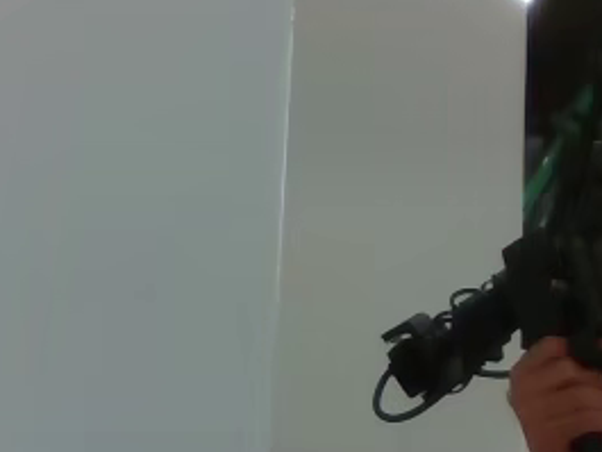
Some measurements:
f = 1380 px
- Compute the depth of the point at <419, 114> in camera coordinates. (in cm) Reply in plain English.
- About 209.8 cm from the camera.
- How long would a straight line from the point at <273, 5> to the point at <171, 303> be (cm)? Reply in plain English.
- Straight line: 21.3 cm.
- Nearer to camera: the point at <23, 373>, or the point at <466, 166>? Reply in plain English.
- Should be the point at <23, 373>.
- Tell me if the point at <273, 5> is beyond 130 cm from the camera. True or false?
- False
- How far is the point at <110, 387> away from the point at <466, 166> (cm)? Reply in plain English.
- Around 133.3 cm.
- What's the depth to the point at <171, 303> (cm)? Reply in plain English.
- Estimated at 83.4 cm.
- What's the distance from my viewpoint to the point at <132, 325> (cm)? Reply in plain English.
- Around 82.6 cm.
